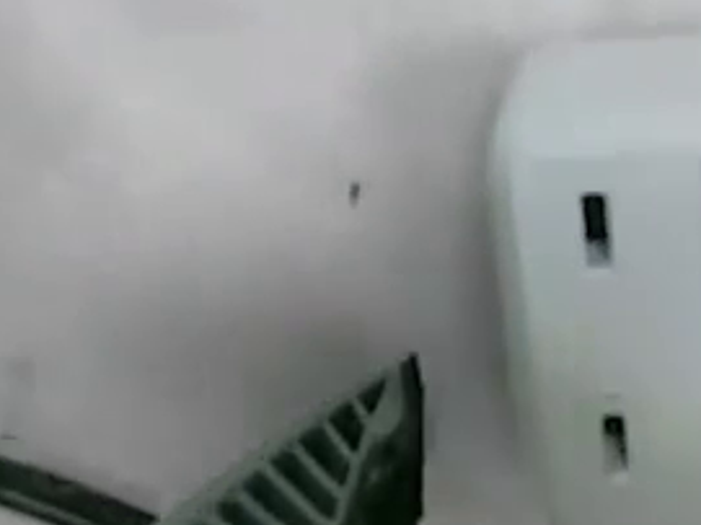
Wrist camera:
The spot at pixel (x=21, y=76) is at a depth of 12.1 centimeters.
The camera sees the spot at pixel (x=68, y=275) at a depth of 13.2 centimeters.
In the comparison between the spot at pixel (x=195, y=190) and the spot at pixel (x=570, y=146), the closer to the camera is the spot at pixel (x=570, y=146).
